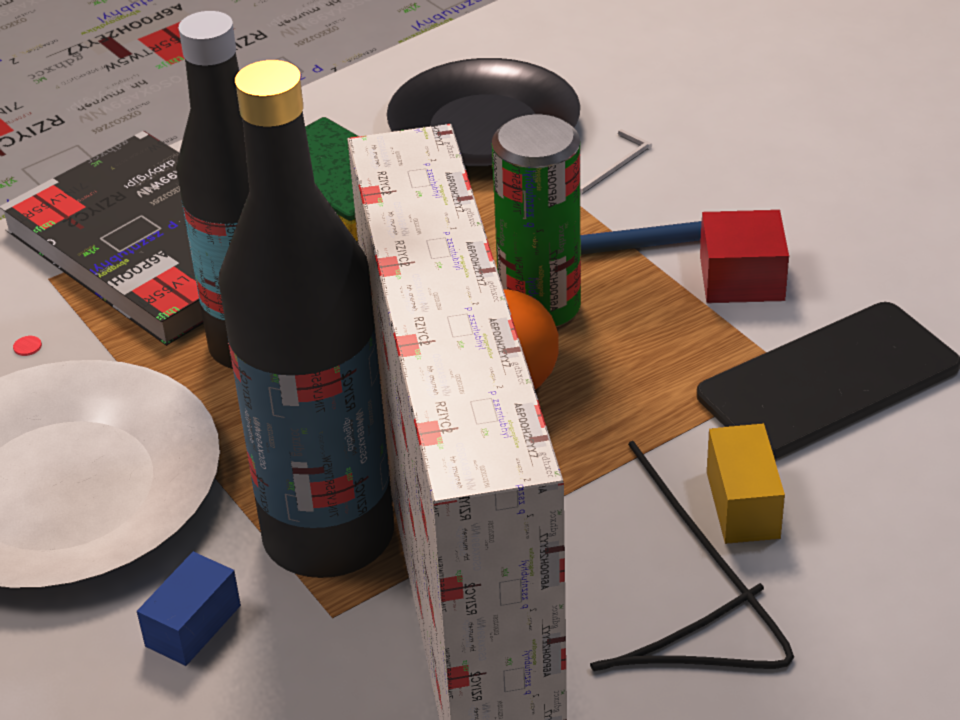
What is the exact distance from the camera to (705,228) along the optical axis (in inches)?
47.29

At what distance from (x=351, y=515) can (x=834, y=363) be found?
1.068 feet

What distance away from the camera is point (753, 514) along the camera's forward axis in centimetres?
102.9

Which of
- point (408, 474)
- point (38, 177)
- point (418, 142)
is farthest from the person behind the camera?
point (38, 177)

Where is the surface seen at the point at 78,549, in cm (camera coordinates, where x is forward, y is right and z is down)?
(104.9, -22.6, 10.7)

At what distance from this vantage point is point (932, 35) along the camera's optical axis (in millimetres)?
1436

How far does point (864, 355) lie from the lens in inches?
45.04

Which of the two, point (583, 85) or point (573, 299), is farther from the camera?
point (583, 85)

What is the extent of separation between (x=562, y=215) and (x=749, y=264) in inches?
5.31

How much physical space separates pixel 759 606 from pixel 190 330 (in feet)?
1.376

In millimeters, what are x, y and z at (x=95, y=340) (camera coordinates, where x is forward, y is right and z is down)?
(1198, -247, -13)

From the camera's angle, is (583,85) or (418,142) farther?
(583,85)

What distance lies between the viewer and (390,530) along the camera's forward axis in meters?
1.049

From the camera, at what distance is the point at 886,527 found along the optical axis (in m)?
1.047

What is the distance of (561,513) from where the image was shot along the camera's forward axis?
79.6 cm

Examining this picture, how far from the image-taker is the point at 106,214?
4.150ft

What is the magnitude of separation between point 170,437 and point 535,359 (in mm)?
222
